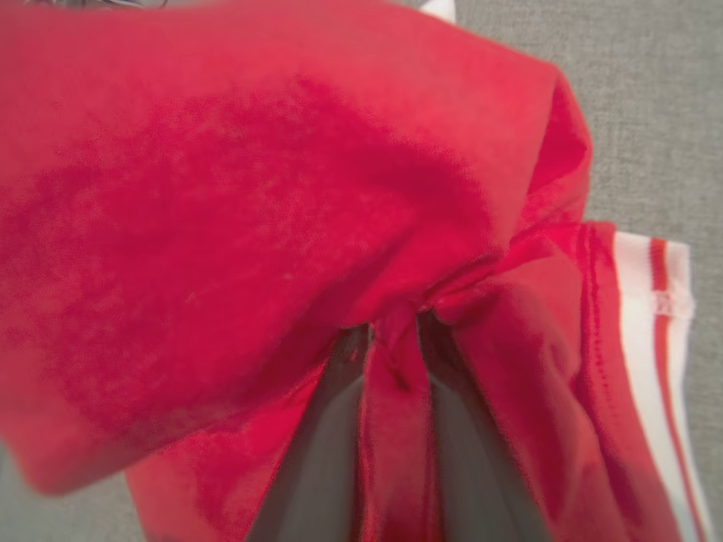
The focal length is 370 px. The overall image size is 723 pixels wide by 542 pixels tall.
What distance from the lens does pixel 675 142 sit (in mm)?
99

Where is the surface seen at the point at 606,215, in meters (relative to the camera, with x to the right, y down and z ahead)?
(0.069, -0.016, 0.098)

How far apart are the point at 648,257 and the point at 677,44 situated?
7.8 cm

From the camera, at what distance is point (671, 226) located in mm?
93

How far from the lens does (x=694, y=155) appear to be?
3.79 inches

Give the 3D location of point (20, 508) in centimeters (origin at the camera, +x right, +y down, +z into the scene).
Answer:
(-12.9, 9.0, 14.6)

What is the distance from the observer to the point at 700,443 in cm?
8.0

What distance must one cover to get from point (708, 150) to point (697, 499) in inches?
3.70

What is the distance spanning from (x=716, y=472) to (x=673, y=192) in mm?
73

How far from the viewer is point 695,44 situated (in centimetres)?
10.6

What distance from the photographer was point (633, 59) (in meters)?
0.110

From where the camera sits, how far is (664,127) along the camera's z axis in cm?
10.1

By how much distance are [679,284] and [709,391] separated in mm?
27

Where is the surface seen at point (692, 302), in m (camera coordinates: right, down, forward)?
(0.086, 0.009, 0.087)

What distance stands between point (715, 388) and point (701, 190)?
54mm

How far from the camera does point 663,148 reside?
9.9 centimetres

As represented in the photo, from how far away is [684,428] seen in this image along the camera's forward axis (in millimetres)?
81
